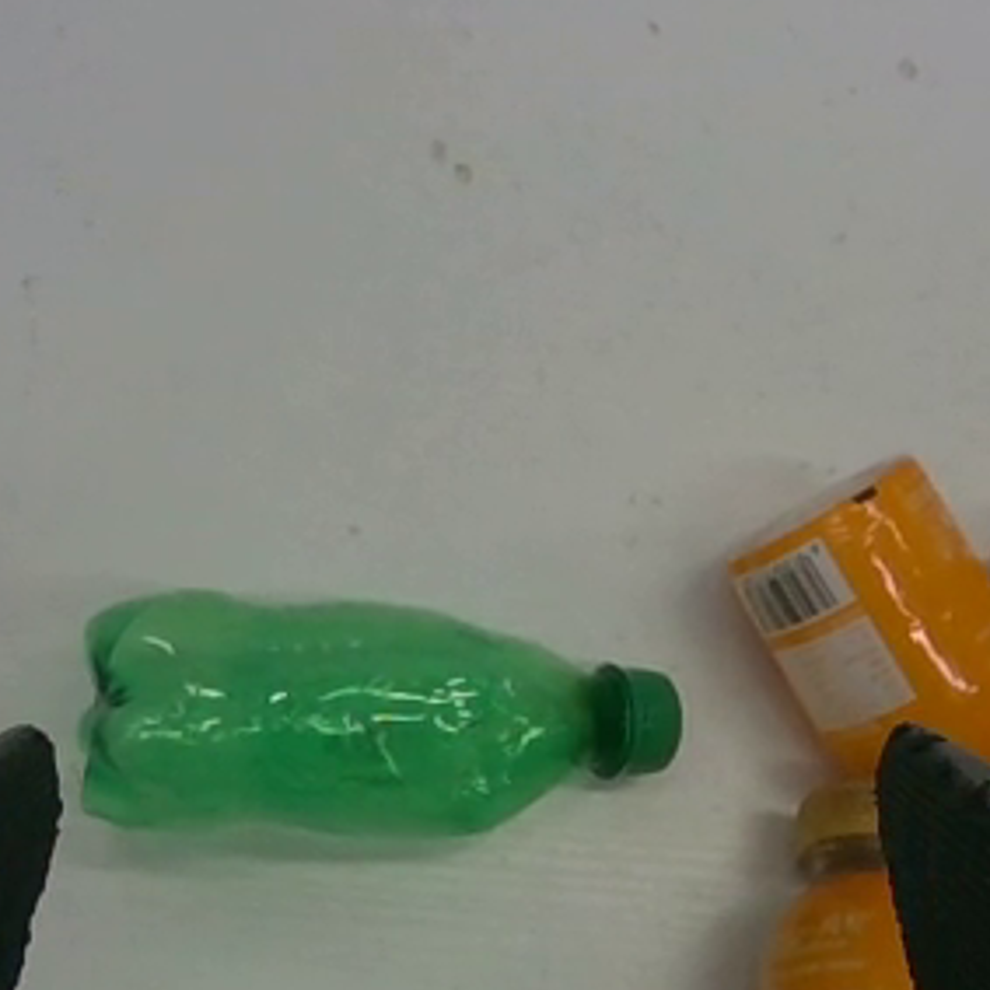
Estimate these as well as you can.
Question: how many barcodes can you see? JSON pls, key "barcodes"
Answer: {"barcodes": 1}

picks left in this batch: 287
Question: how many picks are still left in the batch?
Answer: 287 picks

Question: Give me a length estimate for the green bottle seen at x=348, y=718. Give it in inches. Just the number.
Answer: 6.1

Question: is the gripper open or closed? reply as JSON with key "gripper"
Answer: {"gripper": "open"}

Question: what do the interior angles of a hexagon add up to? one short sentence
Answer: The interior angles of a hexagon add up to 720 degrees.

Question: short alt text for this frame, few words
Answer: Green bottle beside orange items on pale surface

